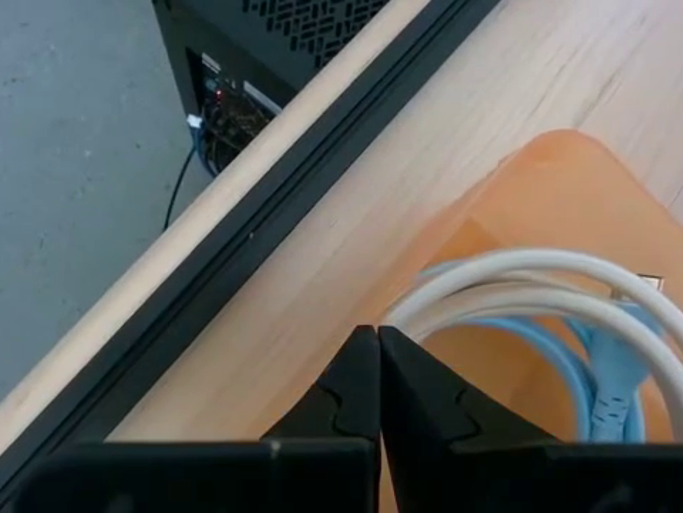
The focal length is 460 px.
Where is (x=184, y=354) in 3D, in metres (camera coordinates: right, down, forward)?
(-0.055, 0.034, 0.159)

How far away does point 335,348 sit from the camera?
0.17 m

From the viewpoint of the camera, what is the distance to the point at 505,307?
0.13 m

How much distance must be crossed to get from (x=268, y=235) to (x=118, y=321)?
5.5 cm

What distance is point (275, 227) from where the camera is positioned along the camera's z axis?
0.16m

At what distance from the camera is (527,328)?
159mm

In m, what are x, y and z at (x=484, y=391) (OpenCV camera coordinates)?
(0.056, 0.053, 0.183)

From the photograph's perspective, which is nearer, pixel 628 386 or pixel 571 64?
pixel 628 386

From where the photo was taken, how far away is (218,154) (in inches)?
29.25

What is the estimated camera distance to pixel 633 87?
0.21 metres

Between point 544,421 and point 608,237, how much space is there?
84 millimetres

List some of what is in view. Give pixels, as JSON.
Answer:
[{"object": "white cable coil", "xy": [555, 305]}, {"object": "light blue cable", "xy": [591, 376]}]

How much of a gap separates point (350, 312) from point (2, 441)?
0.385ft

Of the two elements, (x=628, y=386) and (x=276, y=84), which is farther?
(x=276, y=84)

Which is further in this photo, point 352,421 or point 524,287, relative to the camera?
point 524,287

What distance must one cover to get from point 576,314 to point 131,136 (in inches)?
39.65

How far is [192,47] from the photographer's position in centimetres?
54.7

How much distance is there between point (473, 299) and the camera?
0.13m
